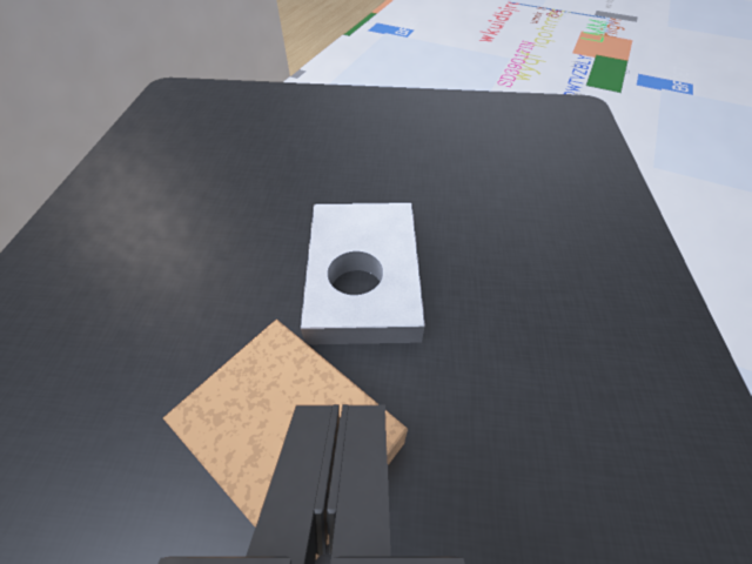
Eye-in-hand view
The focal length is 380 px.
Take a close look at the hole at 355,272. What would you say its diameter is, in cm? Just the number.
3.0

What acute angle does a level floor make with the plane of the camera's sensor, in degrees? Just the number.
36

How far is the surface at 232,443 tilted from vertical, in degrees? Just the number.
90

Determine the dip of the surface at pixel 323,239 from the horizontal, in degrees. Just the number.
0

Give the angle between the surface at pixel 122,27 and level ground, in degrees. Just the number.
90

